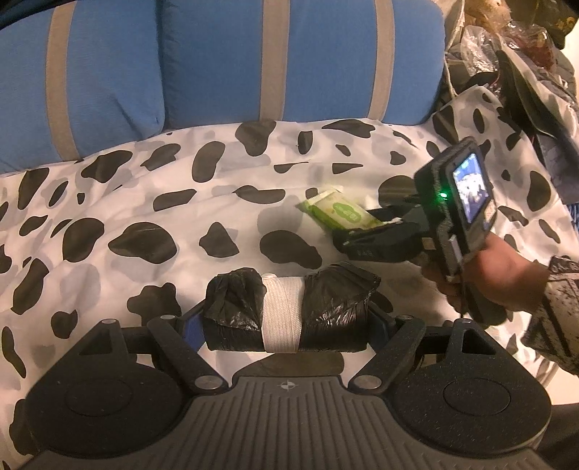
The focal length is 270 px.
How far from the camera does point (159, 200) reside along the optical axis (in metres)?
0.322

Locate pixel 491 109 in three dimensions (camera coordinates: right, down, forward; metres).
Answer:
(0.460, -0.296, 0.420)

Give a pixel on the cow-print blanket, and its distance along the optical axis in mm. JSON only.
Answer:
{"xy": [144, 202], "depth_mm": 315}

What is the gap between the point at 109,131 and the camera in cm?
36.3

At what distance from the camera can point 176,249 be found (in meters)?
0.301

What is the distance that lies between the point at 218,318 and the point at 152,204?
260 millimetres

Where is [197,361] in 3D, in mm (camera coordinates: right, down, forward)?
(-26, 35, 69)

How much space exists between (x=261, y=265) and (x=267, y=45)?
355 mm

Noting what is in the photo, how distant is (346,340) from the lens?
0.118m

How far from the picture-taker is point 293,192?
0.368m

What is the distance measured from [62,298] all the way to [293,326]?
296 millimetres

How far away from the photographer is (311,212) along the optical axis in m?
0.356

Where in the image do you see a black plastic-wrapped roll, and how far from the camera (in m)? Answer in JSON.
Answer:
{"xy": [289, 312], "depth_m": 0.120}

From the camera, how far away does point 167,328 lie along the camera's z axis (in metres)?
0.086

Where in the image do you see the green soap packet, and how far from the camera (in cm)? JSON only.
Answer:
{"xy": [338, 213], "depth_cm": 34.2}

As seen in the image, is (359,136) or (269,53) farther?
(359,136)

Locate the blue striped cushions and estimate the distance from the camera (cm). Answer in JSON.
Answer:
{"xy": [216, 61], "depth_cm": 35.9}

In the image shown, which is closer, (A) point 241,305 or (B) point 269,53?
(A) point 241,305

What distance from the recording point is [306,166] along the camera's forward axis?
393mm

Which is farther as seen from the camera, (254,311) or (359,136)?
(359,136)

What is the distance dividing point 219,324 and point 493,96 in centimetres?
66.3
